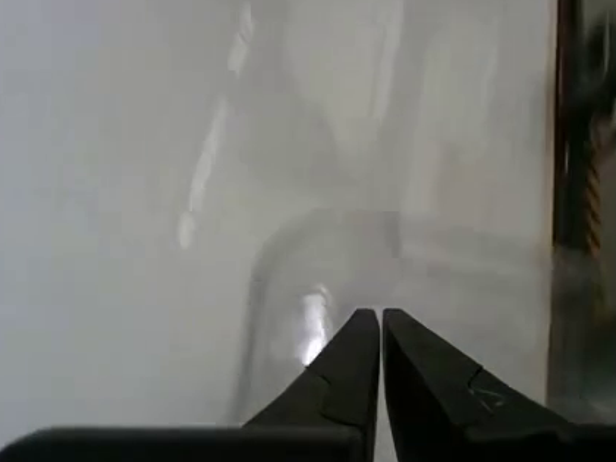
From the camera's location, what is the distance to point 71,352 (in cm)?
24.8

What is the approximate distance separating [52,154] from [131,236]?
6.7 centimetres

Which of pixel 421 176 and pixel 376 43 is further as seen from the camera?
pixel 376 43

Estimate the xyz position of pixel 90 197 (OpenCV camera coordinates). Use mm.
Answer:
(-121, -19, 273)

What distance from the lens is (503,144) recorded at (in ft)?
1.008

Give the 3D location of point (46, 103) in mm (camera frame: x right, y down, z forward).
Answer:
(-152, -74, 288)

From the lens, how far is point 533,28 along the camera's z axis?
34.0 cm

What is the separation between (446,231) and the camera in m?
0.285

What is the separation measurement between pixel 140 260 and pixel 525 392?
228 millimetres

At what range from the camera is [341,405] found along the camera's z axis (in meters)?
0.062

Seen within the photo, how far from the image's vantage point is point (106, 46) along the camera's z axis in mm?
303

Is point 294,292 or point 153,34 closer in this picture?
point 294,292

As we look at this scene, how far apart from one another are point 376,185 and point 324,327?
0.092 metres

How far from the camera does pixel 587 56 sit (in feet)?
0.955

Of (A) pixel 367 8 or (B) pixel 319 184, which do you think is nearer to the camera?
(B) pixel 319 184

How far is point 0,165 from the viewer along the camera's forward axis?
27.5 centimetres

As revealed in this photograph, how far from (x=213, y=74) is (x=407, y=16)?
0.141 metres
